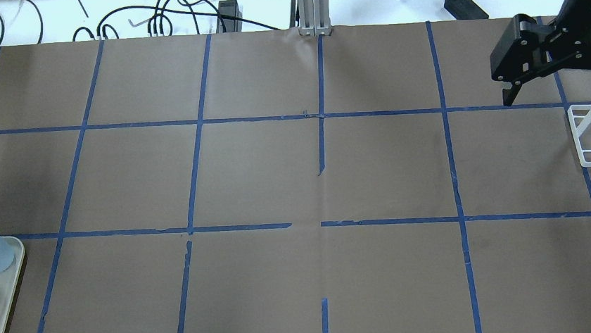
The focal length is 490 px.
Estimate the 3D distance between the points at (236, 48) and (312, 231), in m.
0.469
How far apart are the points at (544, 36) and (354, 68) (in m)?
0.642
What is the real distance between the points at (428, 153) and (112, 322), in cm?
64.3
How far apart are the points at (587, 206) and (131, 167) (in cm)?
84.5
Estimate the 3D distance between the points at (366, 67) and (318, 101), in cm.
13.4
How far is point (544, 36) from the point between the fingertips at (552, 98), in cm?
10.3
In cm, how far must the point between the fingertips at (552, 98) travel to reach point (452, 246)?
38.3
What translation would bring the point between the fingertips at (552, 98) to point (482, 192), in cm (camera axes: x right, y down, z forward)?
6.0, 6.6, 38.7
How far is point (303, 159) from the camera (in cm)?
94.3
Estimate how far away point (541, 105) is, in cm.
96.1
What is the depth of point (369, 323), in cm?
80.4
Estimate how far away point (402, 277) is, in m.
0.835
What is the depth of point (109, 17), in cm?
121.5
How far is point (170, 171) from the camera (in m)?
0.949
